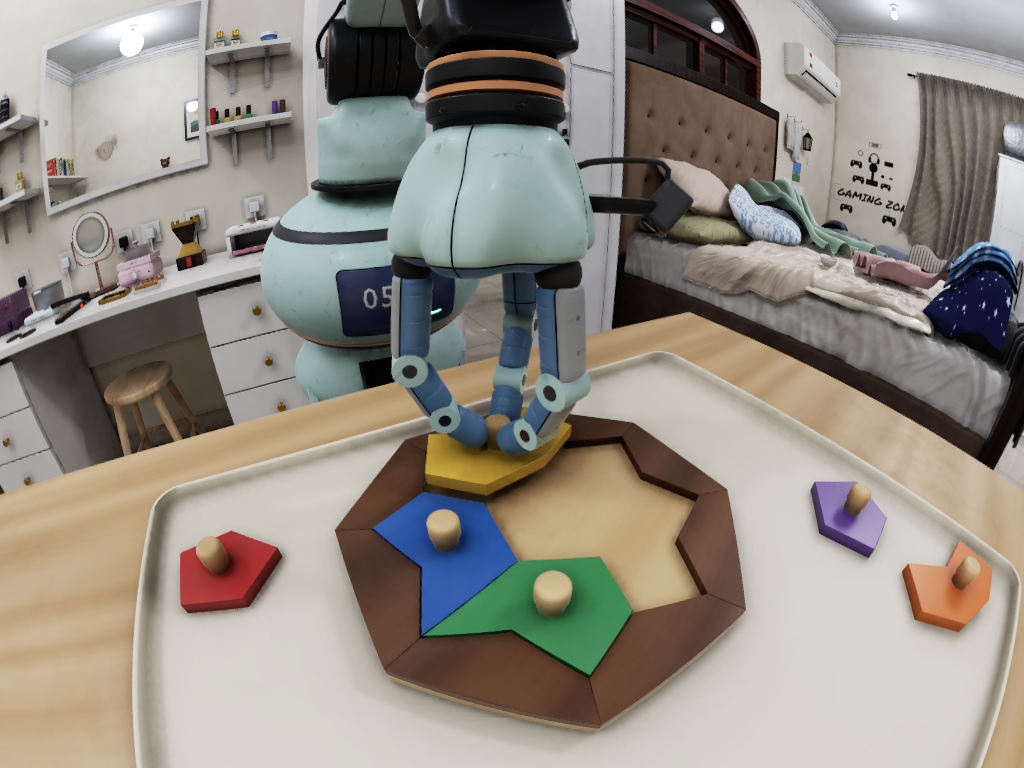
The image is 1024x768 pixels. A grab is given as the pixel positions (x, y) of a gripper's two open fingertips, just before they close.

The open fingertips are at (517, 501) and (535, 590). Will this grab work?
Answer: No

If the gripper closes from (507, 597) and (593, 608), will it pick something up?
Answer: Yes

